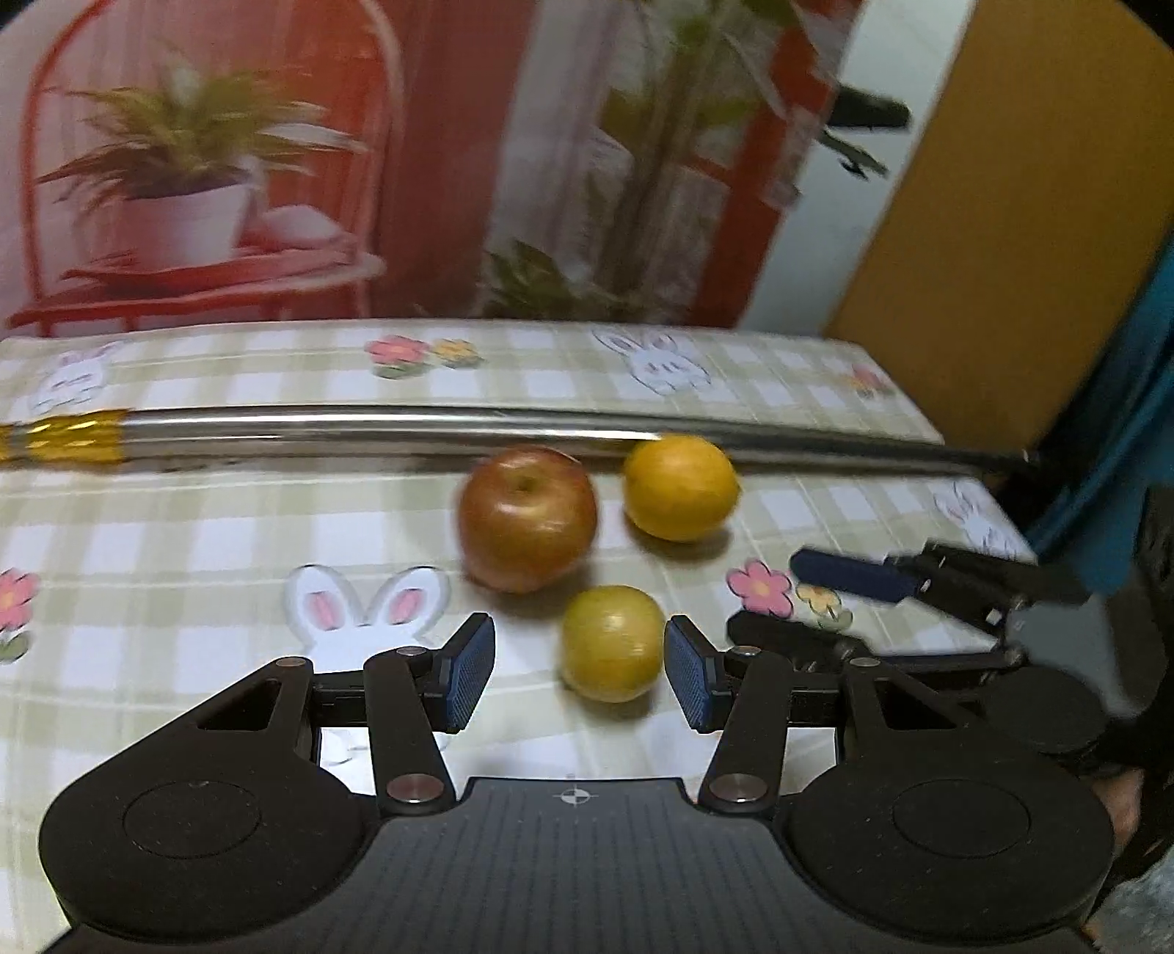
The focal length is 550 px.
The distance separating the yellow lemon at (682, 488) and the red apple at (527, 511) is roughly 9 cm.
The breadth of the yellow lemon at (682, 488) is about 6 cm.
The camera sees the red apple at (527, 511) at a depth of 22 cm.
From the viewpoint of this photo, the yellow lemon at (682, 488) is 26 cm away.
